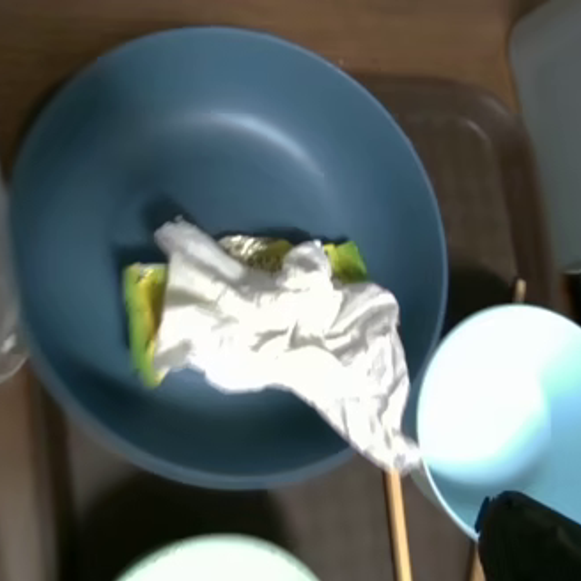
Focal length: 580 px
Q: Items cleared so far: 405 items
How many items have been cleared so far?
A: So far, 405 items have been cleared.
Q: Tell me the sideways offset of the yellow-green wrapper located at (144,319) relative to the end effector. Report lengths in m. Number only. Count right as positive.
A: -0.031
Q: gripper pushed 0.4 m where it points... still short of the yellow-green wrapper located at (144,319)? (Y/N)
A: N
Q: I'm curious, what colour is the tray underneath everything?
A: Dark brown
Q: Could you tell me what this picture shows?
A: A blue bowl holding a crumpled white tissue and a yellow-green wrapper sits on a brown tray, with a light blue cup and other items around it.
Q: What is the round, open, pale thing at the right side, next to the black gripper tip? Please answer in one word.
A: Cup
